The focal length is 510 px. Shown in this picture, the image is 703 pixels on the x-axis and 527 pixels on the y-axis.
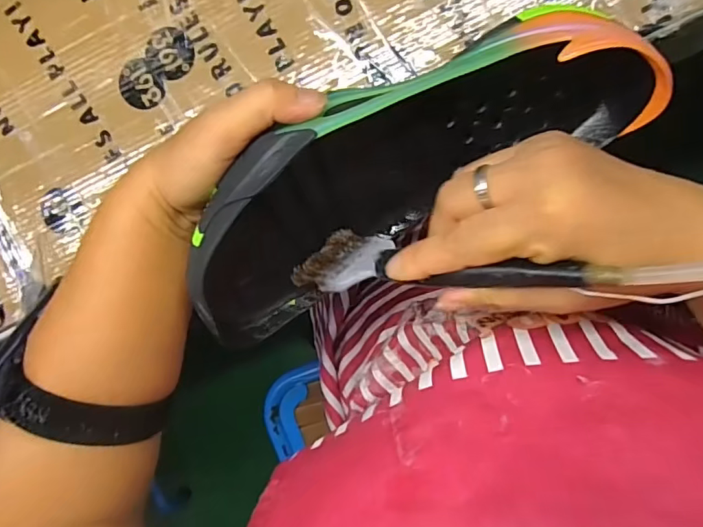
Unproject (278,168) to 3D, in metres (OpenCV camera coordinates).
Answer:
(-0.034, -0.044, 0.233)

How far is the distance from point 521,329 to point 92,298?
0.216 meters

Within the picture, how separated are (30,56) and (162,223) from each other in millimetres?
205

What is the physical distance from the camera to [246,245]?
0.280 metres

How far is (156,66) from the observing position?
13.83 inches

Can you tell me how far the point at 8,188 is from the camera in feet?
1.229

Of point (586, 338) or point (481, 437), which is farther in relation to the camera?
point (586, 338)

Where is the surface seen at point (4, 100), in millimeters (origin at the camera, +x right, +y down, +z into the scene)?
(-249, -118, 365)

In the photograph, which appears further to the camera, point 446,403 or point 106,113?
point 106,113

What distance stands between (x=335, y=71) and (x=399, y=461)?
0.822 ft

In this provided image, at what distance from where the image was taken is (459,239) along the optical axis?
20.9 cm

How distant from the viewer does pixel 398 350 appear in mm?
353

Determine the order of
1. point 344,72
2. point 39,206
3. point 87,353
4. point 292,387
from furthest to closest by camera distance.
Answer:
point 292,387 → point 39,206 → point 344,72 → point 87,353

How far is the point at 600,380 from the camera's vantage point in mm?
213

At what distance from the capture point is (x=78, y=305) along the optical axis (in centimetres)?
25.4

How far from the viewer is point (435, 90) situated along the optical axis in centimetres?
24.1

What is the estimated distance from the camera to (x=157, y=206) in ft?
0.834

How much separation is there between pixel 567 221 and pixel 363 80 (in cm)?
20.1

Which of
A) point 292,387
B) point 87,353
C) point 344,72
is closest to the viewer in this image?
point 87,353

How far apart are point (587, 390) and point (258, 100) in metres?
0.186

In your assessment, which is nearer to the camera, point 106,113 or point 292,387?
point 106,113

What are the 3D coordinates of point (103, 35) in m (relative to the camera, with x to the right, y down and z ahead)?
(-0.171, -0.158, 0.351)

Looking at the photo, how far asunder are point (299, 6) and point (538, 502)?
31.7 cm
